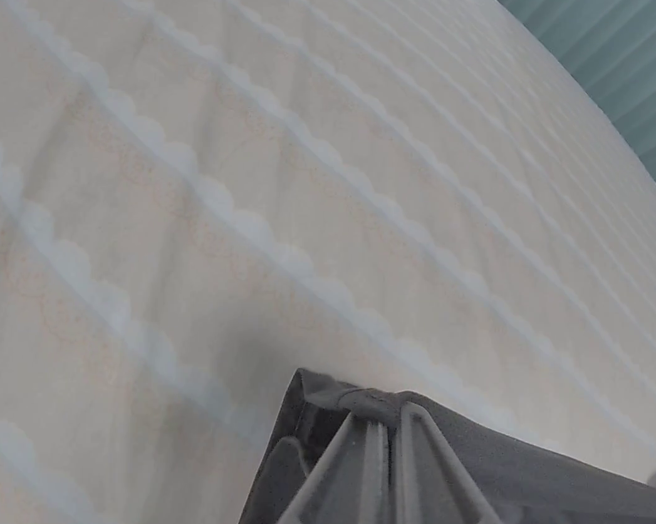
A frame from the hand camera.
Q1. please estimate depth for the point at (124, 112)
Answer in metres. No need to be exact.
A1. 0.17 metres

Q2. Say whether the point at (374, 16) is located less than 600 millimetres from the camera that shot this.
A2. Yes

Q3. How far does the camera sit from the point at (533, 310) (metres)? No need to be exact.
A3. 0.24 metres

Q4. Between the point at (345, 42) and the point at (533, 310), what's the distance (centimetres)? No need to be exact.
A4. 31 centimetres

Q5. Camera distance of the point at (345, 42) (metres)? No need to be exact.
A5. 0.28 metres

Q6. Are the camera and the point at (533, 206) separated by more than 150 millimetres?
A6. Yes

